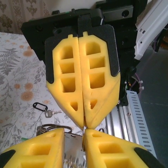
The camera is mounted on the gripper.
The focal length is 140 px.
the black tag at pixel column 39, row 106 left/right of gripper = Left
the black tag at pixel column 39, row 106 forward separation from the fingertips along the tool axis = 283 millimetres
